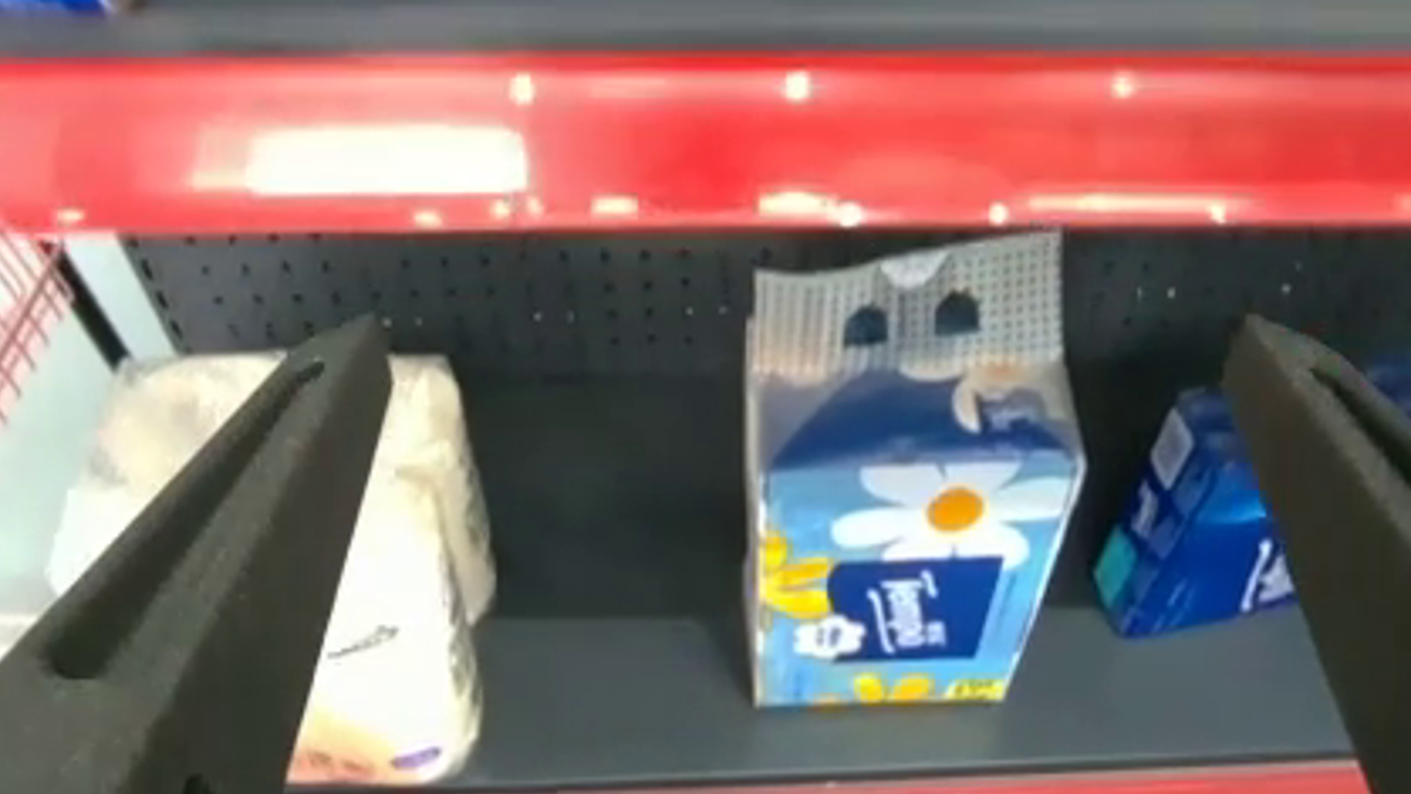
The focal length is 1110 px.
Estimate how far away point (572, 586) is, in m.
0.631
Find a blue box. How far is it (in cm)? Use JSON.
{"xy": [1196, 565], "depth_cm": 55.9}
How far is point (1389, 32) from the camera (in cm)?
25.9
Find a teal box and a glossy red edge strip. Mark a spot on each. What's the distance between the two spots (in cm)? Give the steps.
Teal box: pixel (916, 461), depth ≈ 44.4 cm
Glossy red edge strip: pixel (504, 140), depth ≈ 25.0 cm
Offset across the image ≈ 15.4 cm
Depth offset = 44.4 − 25.0 = 19.4 cm
Straight-line distance = √(offset across the image² + depth offset²) = √(15.4² + 19.4²) = 24.8 cm
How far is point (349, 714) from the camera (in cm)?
50.7
